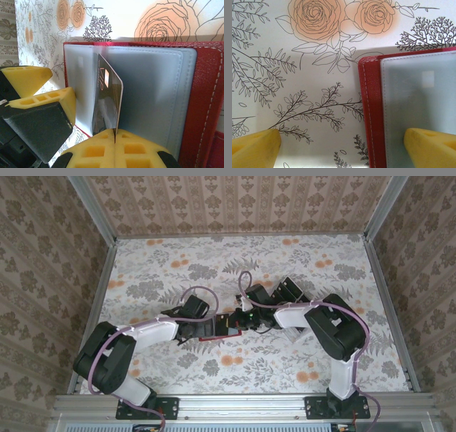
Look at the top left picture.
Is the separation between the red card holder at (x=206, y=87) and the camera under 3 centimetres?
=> no
